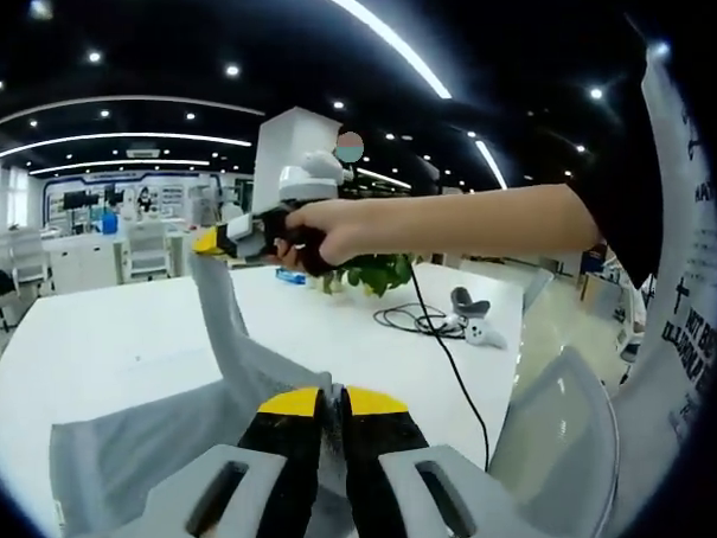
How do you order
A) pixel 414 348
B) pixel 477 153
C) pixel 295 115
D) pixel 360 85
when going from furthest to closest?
pixel 477 153 > pixel 295 115 > pixel 360 85 > pixel 414 348

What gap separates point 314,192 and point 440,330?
0.60 metres

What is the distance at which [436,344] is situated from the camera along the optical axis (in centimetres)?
65.0

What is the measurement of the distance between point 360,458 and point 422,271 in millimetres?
1586

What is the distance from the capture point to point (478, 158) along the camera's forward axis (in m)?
4.46

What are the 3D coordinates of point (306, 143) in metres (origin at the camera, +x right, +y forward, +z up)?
(-0.718, 3.212, 1.785)

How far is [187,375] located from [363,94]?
3.71 m

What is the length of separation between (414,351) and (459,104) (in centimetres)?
363.5

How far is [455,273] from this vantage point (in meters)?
1.71

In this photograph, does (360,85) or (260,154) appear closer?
(360,85)

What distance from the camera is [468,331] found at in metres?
0.68

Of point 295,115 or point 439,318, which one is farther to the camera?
point 295,115

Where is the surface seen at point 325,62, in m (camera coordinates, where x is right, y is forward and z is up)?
(-0.343, 2.220, 2.468)

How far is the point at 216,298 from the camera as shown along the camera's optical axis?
0.906 ft

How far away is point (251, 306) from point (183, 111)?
4.33 metres

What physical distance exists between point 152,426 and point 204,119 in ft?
16.01

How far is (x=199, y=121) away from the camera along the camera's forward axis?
3.31 m

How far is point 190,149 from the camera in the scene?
4.37m

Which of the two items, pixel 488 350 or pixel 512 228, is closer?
pixel 512 228

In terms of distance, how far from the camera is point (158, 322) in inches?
20.14

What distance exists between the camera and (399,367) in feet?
1.72

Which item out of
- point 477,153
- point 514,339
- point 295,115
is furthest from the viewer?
point 477,153

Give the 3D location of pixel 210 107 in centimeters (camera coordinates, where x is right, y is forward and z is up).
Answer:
(-236.9, 295.0, 269.3)
